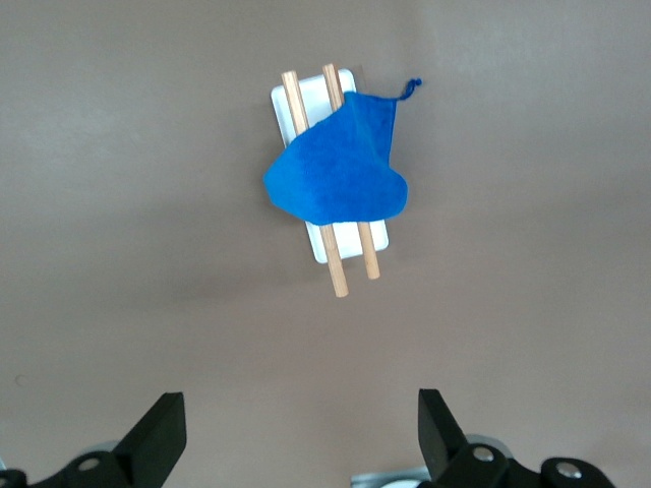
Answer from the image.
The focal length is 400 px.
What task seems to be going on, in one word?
Grasping
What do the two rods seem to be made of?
The two rods seem to be made of wood.
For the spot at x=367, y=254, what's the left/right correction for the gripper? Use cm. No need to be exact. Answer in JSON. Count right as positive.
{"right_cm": 6}
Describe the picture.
A blue cloth is draped over two light rods and a white rounded rectangular object on a plain greyish-beige surface, with black gripper parts at the bottom edge.
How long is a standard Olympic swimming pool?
A standard Olympic swimming pool is 50 metres long.
